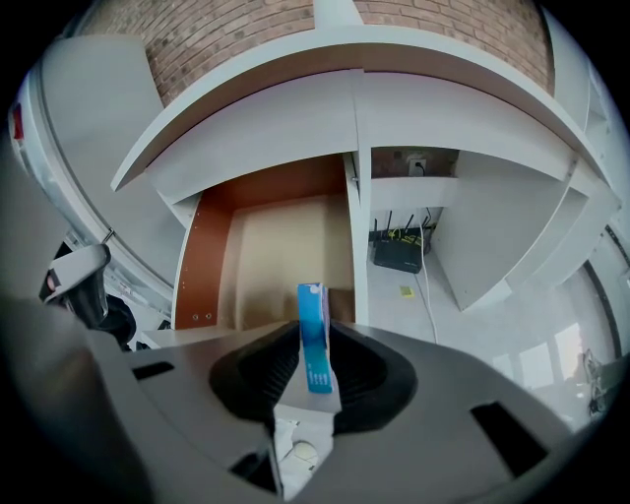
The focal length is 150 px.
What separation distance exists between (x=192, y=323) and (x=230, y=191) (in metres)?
0.272

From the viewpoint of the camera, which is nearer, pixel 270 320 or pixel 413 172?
pixel 270 320

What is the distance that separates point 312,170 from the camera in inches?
9.48

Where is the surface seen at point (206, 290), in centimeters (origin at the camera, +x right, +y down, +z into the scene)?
(-20.9, 7.7, 24.7)

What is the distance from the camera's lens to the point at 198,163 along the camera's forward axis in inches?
5.42

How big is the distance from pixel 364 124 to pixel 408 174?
2.244 feet

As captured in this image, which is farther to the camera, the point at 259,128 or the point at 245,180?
the point at 245,180

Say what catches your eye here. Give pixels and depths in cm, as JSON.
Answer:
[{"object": "router", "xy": [399, 254], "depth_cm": 71.8}, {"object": "drawer", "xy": [281, 258], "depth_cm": 27.4}, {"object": "small blue box", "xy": [314, 336], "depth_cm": 10.0}]

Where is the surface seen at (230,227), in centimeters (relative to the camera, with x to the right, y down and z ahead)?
(-19.6, -5.5, 32.1)

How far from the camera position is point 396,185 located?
55.3cm

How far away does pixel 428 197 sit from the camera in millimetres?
560

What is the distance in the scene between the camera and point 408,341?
2.52 inches

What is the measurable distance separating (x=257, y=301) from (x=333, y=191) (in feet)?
0.846

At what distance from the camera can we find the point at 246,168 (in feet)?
0.487

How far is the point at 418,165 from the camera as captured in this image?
56.1 cm

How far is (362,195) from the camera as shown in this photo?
0.166m

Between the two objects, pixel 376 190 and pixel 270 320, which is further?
pixel 376 190

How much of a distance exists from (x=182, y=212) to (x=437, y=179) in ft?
2.796
